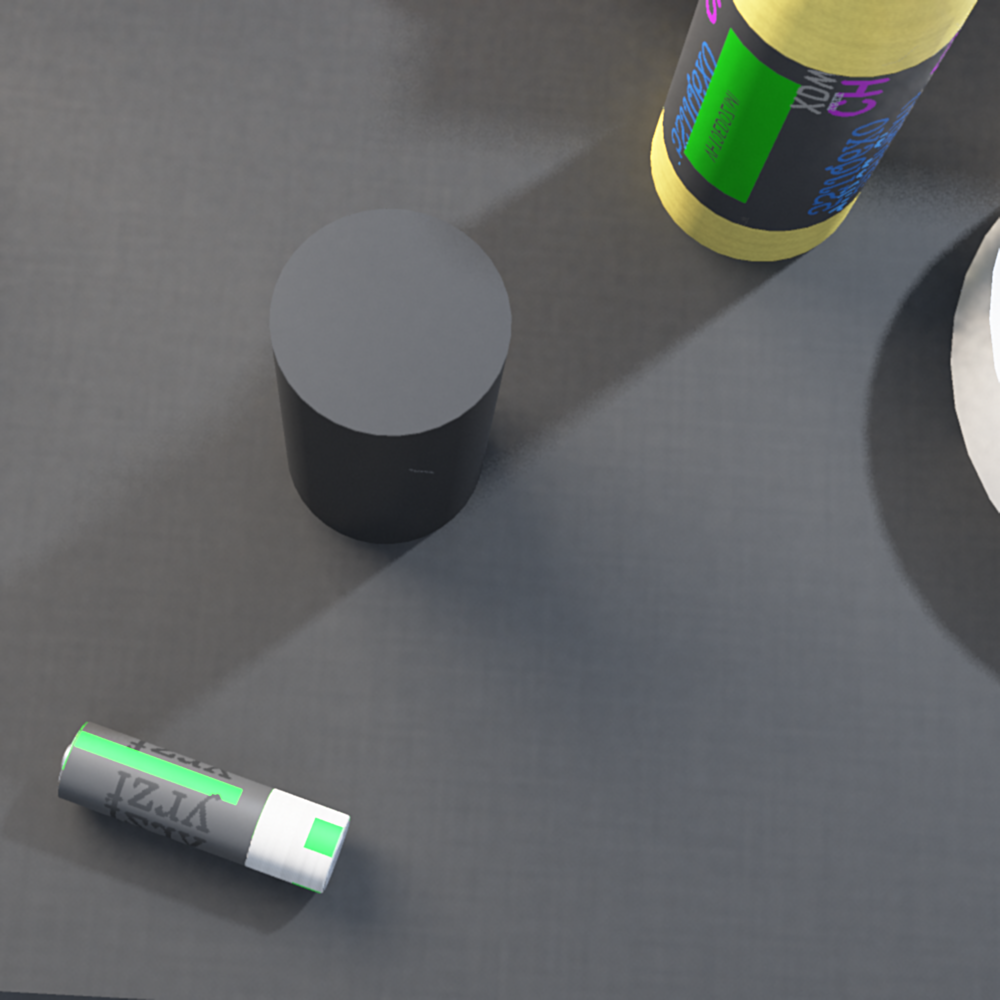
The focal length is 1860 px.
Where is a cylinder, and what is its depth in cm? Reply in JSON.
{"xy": [388, 371], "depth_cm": 28.8}
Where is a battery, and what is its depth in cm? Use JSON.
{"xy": [202, 806], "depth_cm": 32.2}
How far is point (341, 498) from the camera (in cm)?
32.7
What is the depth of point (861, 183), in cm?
35.2
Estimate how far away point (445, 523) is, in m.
0.353
